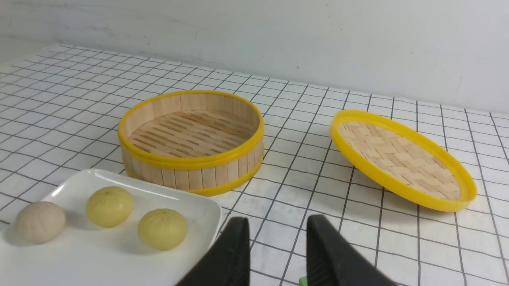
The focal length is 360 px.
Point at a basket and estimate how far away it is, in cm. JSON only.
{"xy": [191, 131], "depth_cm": 61.0}
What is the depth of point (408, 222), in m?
0.48
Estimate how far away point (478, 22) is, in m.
0.67
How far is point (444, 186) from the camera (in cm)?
52.9
